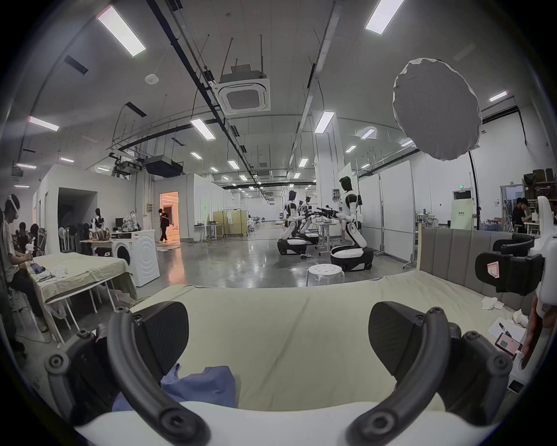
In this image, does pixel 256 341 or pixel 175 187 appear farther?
pixel 175 187

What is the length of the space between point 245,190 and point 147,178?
196.72 inches

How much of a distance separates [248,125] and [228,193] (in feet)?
11.316

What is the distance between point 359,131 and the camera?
659.3 centimetres

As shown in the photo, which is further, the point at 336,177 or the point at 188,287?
the point at 336,177

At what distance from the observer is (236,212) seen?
7739 millimetres

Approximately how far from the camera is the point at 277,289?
1.044 metres

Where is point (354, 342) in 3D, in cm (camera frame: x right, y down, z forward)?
(28.0, 44.5, 46.8)

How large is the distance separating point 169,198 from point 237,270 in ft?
20.493

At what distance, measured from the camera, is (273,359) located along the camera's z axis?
429 mm

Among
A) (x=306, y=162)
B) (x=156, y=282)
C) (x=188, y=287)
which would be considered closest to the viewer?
(x=188, y=287)

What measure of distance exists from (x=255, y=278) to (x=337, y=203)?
178.53 inches

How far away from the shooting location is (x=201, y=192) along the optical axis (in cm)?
705.4

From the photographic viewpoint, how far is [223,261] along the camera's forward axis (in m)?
3.637

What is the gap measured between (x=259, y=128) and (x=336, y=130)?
3353 mm

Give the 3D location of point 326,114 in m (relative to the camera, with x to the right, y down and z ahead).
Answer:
(1.194, -2.709, 3.418)

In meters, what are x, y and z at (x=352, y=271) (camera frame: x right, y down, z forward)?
(1.205, 0.782, 2.449)

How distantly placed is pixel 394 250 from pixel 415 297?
8.284ft

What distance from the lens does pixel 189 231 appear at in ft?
21.497

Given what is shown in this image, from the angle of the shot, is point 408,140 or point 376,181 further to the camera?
point 408,140

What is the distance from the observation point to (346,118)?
19.420 ft

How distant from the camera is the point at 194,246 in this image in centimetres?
561.8

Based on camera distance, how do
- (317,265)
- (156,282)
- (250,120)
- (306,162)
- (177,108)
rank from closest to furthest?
(317,265), (156,282), (177,108), (250,120), (306,162)
